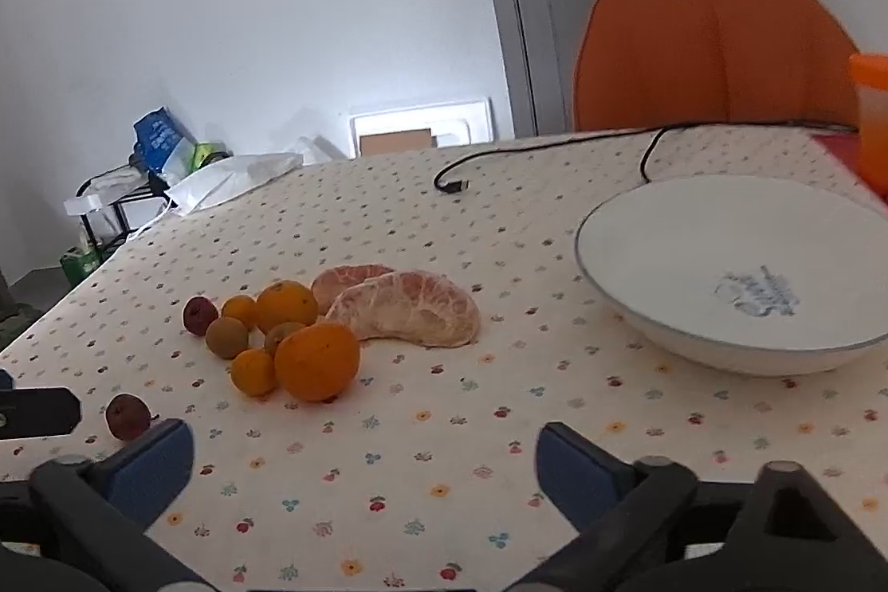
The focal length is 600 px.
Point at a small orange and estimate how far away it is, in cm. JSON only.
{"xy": [316, 361], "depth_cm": 29.0}
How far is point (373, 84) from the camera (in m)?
1.876
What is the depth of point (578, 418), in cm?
25.0
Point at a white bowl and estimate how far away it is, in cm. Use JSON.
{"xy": [746, 274], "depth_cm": 30.1}
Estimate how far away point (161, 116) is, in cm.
201.4
